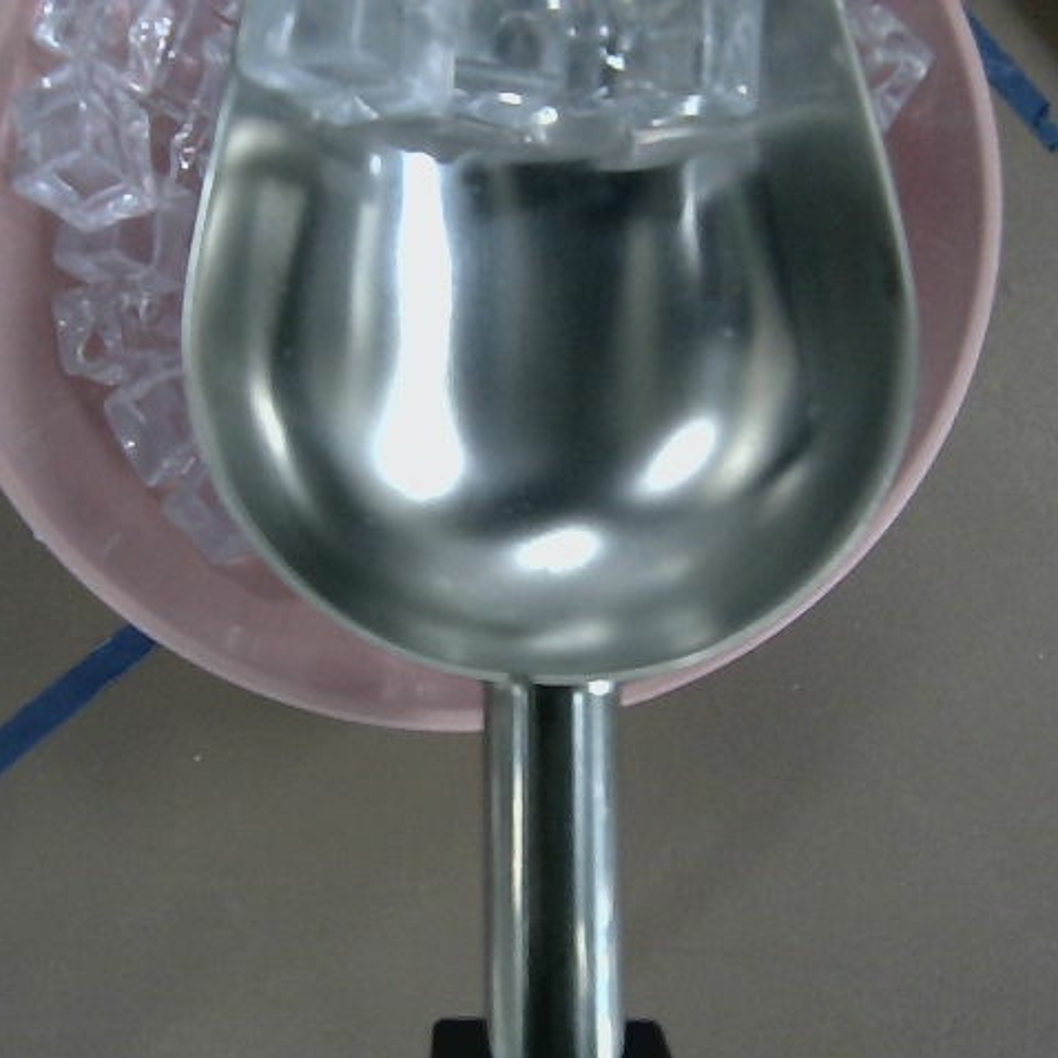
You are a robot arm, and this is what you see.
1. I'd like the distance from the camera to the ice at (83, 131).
20.8 centimeters
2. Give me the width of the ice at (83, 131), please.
2.6 centimeters
